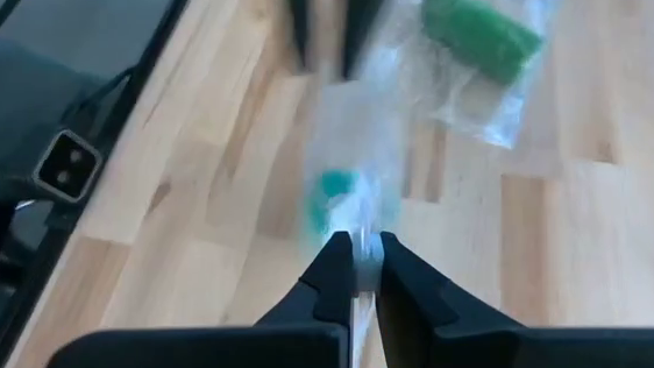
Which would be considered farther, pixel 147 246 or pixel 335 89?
pixel 335 89

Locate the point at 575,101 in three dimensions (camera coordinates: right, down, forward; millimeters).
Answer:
(204, -67, 307)

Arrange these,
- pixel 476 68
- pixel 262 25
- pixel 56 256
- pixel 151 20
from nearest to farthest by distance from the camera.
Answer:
pixel 56 256, pixel 476 68, pixel 262 25, pixel 151 20

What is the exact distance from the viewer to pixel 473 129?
0.992ft

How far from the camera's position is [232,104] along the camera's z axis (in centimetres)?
33.1

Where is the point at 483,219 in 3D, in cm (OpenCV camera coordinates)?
(11.2, 2.6, 27.0)

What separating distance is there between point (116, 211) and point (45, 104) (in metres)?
0.217

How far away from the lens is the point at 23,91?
1.354ft

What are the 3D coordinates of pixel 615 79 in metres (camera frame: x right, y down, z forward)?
(0.243, -0.088, 0.313)

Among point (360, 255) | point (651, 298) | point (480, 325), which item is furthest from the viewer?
point (651, 298)

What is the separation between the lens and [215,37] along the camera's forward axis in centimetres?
36.8

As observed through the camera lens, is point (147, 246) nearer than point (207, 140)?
Yes

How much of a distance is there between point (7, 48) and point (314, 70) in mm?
375

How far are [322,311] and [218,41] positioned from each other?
0.358m

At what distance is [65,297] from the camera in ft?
0.877

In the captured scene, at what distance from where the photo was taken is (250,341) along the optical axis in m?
0.035

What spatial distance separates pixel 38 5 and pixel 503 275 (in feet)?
6.584

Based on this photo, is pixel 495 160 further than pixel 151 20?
No

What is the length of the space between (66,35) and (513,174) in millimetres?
1740

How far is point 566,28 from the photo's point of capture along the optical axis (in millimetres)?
341

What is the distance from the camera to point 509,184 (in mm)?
280

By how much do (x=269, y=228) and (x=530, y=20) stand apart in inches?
11.26

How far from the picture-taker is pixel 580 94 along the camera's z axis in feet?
1.015
